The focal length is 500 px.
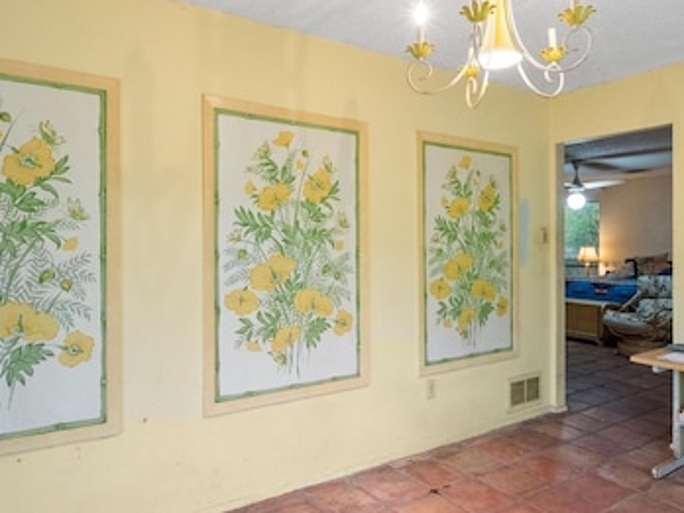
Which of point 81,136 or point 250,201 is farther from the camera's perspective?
point 250,201

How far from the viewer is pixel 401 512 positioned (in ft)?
8.21

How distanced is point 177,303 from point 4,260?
720 millimetres

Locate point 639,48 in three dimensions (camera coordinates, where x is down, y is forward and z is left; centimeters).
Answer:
(-124, 299, -177)

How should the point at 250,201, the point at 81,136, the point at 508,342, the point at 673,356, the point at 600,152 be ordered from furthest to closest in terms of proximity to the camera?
1. the point at 600,152
2. the point at 508,342
3. the point at 673,356
4. the point at 250,201
5. the point at 81,136

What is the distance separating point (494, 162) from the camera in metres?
3.58

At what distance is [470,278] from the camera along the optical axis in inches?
135

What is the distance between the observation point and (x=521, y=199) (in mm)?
3764

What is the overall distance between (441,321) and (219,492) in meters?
1.68

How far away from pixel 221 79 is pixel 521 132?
2.33m

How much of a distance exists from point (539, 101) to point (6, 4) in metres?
3.44

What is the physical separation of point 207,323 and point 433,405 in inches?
64.6

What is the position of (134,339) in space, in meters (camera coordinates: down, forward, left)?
(0.38, 2.26, 0.95)

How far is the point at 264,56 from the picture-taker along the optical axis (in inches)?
103

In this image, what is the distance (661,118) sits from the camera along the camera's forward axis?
335 centimetres

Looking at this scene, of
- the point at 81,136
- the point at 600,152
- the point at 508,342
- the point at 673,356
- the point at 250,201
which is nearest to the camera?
the point at 81,136

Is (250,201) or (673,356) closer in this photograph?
(250,201)

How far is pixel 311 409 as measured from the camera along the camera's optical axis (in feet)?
9.08

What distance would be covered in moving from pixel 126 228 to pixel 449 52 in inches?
83.4

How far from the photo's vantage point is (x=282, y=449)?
2670 millimetres

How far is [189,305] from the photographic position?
7.86ft

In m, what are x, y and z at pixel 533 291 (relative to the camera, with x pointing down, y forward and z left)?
(0.27, 3.84, -1.46)
